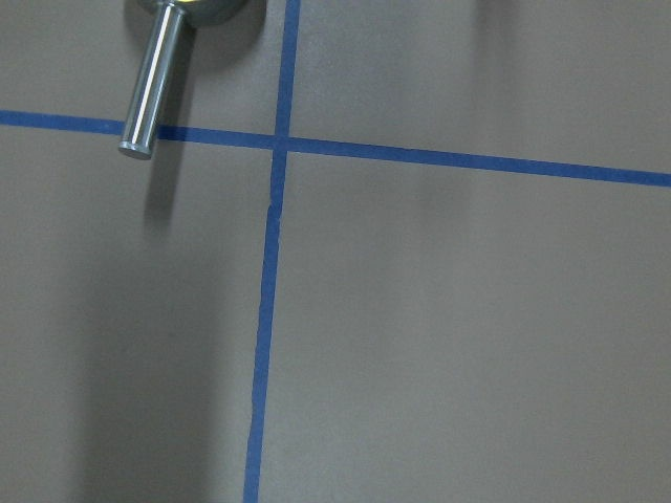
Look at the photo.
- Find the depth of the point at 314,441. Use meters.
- 0.333 meters
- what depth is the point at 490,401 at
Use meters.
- 0.343 meters
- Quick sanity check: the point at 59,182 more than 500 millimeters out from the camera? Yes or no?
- no
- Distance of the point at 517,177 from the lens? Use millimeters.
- 350 millimeters
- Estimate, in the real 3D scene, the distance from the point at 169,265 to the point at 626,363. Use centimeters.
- 33.3 centimeters
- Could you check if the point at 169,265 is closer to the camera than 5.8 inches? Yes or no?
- no
